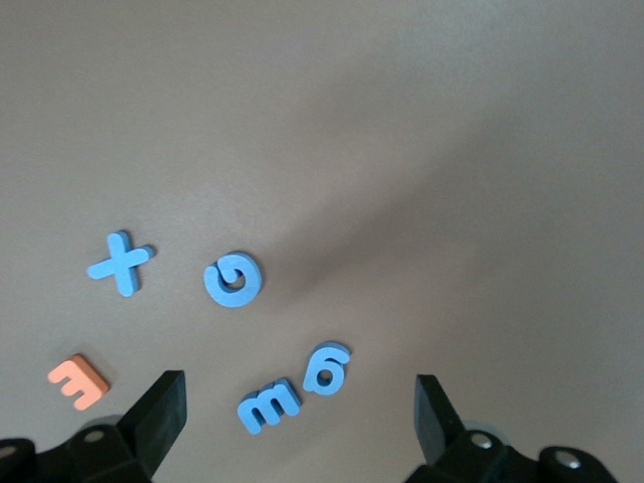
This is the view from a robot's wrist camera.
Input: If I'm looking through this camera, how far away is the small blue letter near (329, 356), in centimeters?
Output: 24.1cm
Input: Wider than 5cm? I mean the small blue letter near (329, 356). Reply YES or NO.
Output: NO
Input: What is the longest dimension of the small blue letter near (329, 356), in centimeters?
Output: 3.5cm
